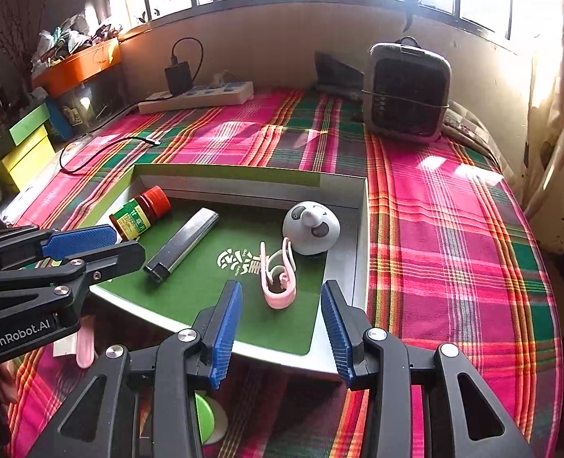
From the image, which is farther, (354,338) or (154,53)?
(154,53)

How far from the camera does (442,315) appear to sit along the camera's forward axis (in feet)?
0.479

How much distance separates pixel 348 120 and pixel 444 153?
156 mm

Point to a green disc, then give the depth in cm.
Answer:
(203, 419), 9.2 cm

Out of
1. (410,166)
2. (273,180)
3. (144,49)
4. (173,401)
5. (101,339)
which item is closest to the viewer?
(173,401)

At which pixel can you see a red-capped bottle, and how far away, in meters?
(140, 214), 0.195 meters

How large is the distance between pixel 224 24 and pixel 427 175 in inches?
19.37

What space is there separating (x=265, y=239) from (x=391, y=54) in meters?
0.268

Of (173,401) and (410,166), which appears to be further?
(410,166)

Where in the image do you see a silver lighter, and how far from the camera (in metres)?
[181,249], 0.185 metres

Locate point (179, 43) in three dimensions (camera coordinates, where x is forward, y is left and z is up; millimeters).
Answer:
(427, 240, 432)

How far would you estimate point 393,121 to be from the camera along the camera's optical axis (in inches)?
11.30

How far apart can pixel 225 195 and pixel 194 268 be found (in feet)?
0.259

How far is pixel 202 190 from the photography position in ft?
0.776

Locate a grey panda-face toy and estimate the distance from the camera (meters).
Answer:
(312, 227), 0.179 meters

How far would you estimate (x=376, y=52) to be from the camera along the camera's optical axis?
24.0 centimetres

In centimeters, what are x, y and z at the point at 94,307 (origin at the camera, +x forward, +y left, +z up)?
(16.0, 15.9, -6.7)

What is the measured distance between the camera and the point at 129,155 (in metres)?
0.324

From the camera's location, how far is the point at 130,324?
0.152m

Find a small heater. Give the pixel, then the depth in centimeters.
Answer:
[407, 93], 25.3 centimeters

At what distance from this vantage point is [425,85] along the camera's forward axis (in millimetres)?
235

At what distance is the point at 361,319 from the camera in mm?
87

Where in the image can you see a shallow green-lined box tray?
(361,245)
